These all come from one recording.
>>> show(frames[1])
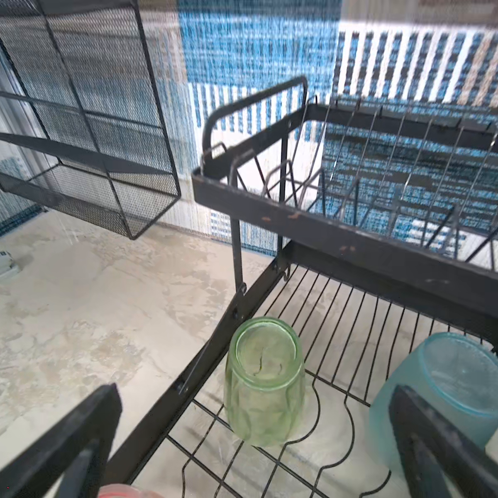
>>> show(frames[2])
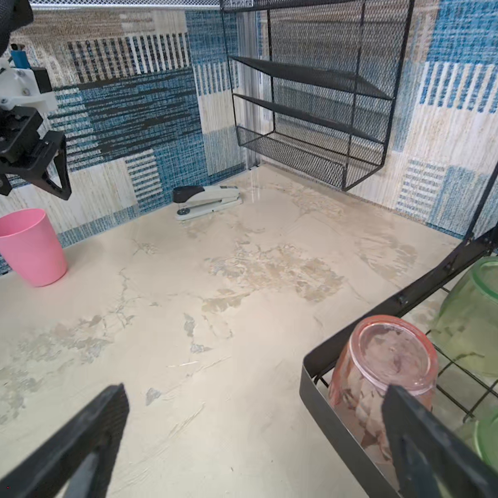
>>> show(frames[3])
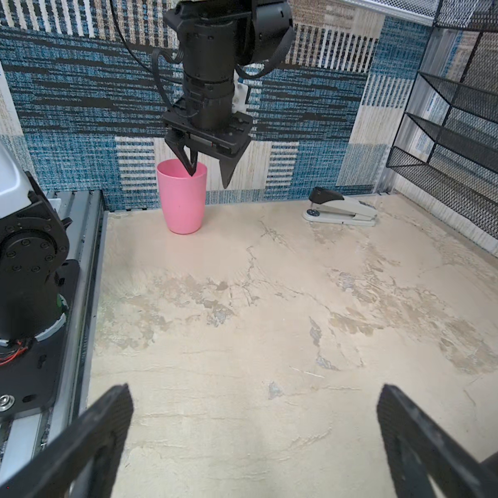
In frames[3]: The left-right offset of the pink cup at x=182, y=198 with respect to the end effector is 0.118 metres to the left.
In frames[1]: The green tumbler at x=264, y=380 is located 0.141 metres from the end effector's fingertips.
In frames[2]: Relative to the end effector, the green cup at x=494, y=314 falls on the right.
